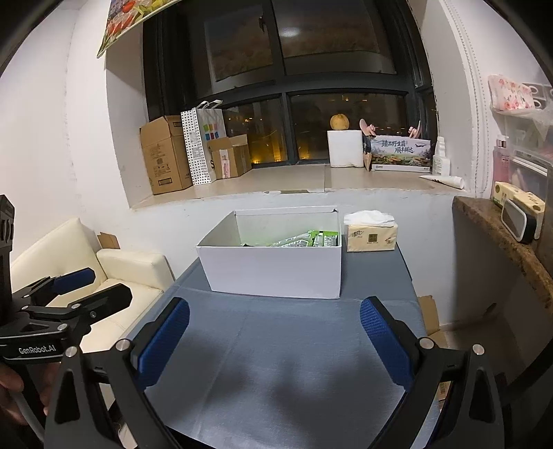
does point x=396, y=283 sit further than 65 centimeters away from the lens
no
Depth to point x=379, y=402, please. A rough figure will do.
around 20 centimeters
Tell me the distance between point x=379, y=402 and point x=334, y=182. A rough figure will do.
around 66 centimeters
